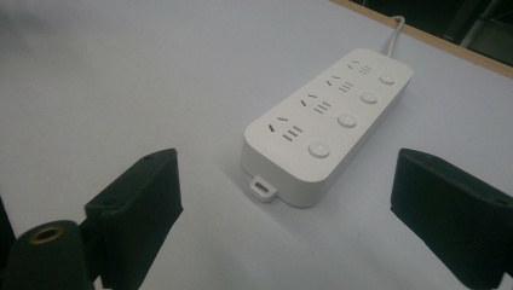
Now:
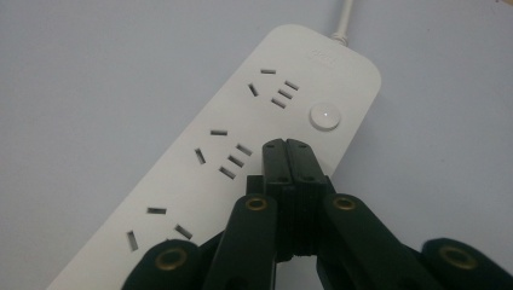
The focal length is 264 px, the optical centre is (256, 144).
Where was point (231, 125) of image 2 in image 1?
[342, 75]
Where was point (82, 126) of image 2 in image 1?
[249, 82]
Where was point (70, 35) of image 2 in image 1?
[237, 48]
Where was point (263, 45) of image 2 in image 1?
[351, 53]
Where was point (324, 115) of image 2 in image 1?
[387, 78]
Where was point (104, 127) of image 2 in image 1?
[261, 84]
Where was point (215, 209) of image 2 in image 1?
[341, 100]
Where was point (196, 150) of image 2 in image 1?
[327, 81]
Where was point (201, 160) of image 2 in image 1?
[330, 84]
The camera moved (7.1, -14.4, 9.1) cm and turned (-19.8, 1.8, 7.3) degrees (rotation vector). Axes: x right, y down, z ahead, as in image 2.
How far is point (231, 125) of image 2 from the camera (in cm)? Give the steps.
Match in image 1: (342, 75)
Lens distortion: small
With the camera's turn undone = (342, 75) rotated by (19.8, -1.8, -7.3) degrees = (330, -48)
Shift in y = -48 - 125 = -173 px
Pixels from centre = -48 - 144 = -192 px
Depth = (focal length · move down - pixels from centre · move ahead) / shift = (264 · (-14.4) - (-192) · 9.1) / (-173) = (-3801.6 - (-1747.2)) / (-173) = -2054.4 / (-173) = 11.9 cm
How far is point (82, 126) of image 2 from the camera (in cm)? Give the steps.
Match in image 1: (249, 82)
Lens distortion: small
With the camera's turn undone = (249, 82) rotated by (19.8, -1.8, -7.3) degrees = (223, -25)
Shift in y = -25 - 126 = -151 px
Pixels from centre = -25 - 144 = -169 px
Depth = (focal length · move down - pixels from centre · move ahead) / shift = (264 · (-14.4) - (-169) · 9.1) / (-151) = (-3801.6 - (-1537.9)) / (-151) = -2263.7 / (-151) = 15.0 cm
